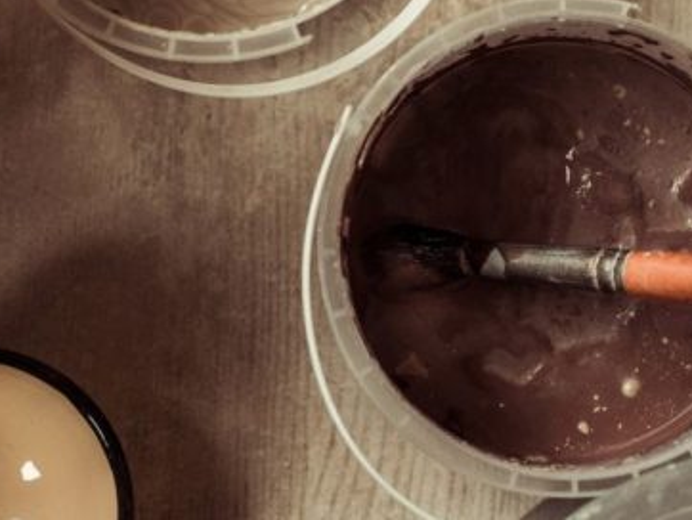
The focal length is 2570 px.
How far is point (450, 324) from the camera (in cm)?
64.8
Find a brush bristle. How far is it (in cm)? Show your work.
Position in the image: (417, 257)
Edge pixels: (369, 257), (467, 259)
Apparent size = √((467 − 369)² + (259 − 257)²) = 98 px
Real size ≈ 2.4 cm
Distance = focal length × real size ÷ apparent size = 2570 × 2.4 ÷ 98 = 62.9 cm
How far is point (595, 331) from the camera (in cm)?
64.8
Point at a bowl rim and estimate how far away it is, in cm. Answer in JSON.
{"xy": [381, 392], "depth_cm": 62.1}
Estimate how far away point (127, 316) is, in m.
0.648
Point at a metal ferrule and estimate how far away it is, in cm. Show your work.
Position in the image: (559, 266)
Edge pixels: (480, 262), (624, 270)
Apparent size = √((624 − 480)² + (270 − 262)²) = 144 px
Real size ≈ 3.5 cm
Distance = focal length × real size ÷ apparent size = 2570 × 3.5 ÷ 144 = 62.5 cm
